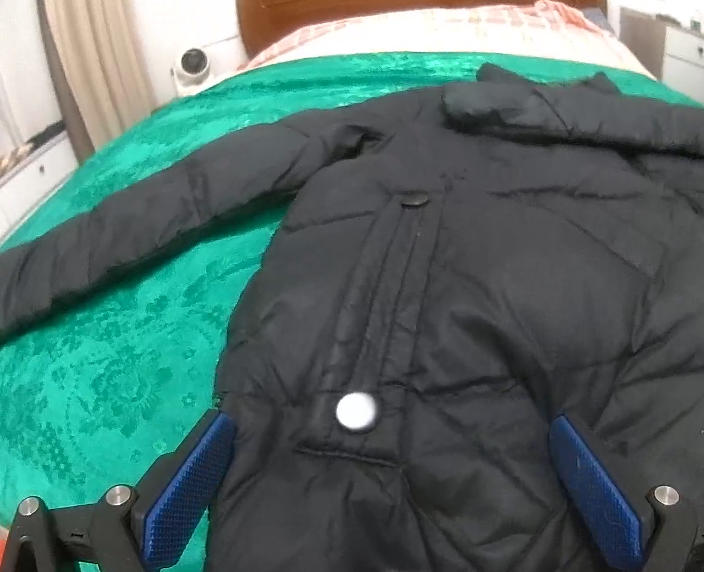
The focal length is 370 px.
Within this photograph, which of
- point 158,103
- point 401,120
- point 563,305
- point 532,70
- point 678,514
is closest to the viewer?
point 678,514

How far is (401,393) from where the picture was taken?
115 millimetres

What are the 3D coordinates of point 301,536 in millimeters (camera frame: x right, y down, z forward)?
(-16, 67, 85)

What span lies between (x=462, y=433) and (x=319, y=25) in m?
1.909

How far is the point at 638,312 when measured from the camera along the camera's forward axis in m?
0.104

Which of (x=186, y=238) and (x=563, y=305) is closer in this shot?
(x=563, y=305)

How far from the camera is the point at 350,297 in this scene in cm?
14.3

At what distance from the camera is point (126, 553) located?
47mm

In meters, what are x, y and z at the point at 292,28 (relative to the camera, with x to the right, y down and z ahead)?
(-0.333, -1.307, 1.565)

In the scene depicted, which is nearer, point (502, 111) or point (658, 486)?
point (658, 486)

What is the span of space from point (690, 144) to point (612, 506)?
1.105 ft

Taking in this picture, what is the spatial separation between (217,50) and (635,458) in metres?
2.347

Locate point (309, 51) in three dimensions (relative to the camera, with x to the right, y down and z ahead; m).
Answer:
(-0.195, -0.948, 1.296)

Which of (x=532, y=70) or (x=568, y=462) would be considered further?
(x=532, y=70)

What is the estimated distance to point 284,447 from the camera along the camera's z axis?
109 mm

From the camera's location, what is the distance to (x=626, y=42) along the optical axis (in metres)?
1.285

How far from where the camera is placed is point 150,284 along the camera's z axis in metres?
0.234

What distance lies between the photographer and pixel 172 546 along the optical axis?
0.207 feet

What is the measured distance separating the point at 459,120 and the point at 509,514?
305 mm

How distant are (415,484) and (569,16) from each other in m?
1.959

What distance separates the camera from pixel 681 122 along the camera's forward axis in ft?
0.735

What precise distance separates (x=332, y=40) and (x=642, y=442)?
1636mm

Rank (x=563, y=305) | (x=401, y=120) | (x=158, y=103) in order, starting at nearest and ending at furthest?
(x=563, y=305) < (x=401, y=120) < (x=158, y=103)
